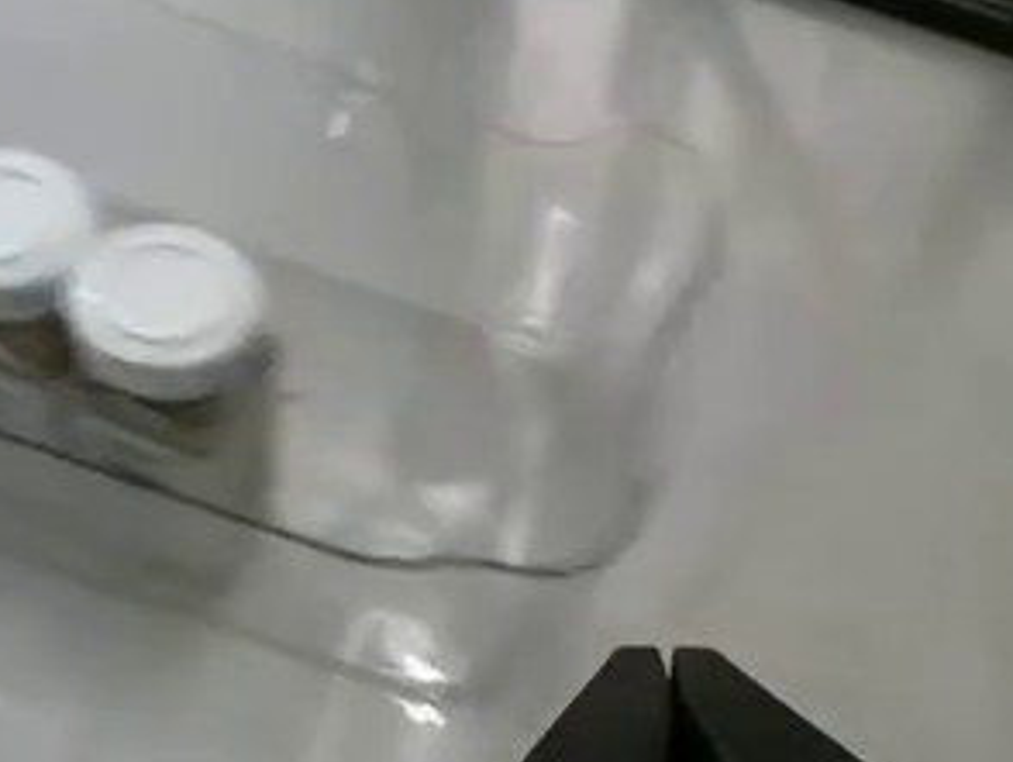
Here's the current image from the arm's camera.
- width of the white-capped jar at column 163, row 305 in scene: 5 cm
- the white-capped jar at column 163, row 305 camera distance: 27 cm
